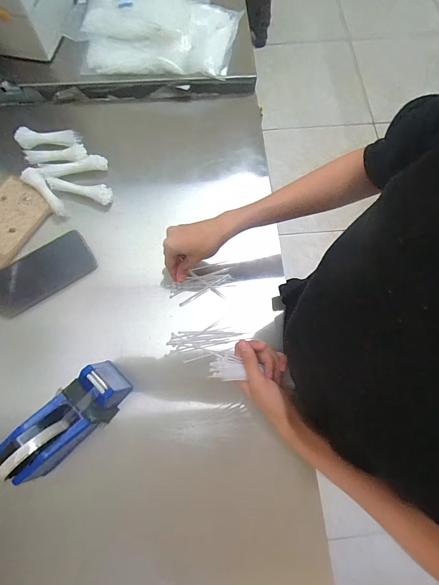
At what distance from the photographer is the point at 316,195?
37.0 centimetres

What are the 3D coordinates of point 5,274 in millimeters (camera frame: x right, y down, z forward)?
(-359, -30, 501)

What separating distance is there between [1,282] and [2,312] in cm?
5.1

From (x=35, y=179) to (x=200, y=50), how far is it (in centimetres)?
40.9

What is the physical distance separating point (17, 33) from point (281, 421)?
80.0 centimetres

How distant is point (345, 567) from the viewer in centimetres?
115.2

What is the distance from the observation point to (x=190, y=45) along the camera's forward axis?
587 mm

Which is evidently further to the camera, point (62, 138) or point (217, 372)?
point (62, 138)

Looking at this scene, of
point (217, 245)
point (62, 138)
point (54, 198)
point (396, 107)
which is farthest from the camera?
point (396, 107)

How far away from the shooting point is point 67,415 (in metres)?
0.379

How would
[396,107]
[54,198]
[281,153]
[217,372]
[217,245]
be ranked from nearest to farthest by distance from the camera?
[217,372] < [217,245] < [54,198] < [281,153] < [396,107]

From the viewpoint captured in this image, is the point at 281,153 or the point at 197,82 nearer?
the point at 197,82

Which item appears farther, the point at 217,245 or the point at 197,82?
the point at 197,82

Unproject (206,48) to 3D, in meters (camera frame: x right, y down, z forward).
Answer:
(-0.026, -0.492, 0.604)

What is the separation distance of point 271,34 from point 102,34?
6.046ft

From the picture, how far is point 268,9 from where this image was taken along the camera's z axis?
5.829 feet

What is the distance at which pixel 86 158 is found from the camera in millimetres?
543

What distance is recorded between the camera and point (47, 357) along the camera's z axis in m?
0.778

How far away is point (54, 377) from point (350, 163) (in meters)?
0.822

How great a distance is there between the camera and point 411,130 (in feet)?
0.909

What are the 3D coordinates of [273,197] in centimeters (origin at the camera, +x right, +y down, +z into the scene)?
(7.0, -12.4, 38.9)

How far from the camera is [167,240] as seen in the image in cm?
41.7

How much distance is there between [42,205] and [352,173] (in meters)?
0.508
